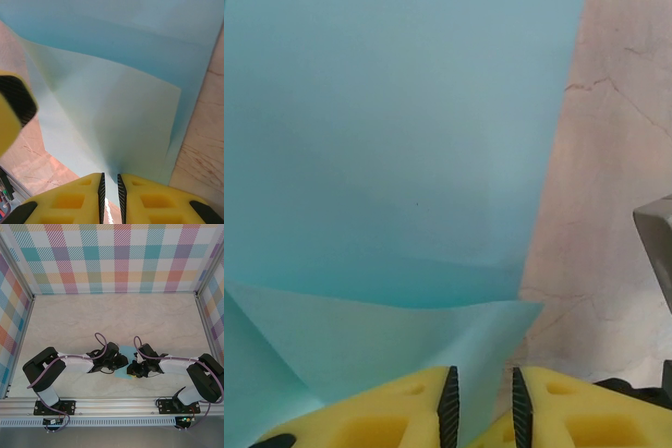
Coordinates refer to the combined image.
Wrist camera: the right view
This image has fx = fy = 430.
> Could you work out the full three-part move from my fingertips to the paper seen at (391,127) (centimeters)?
2.1 to the left, 5.0 up, 3.0 forward
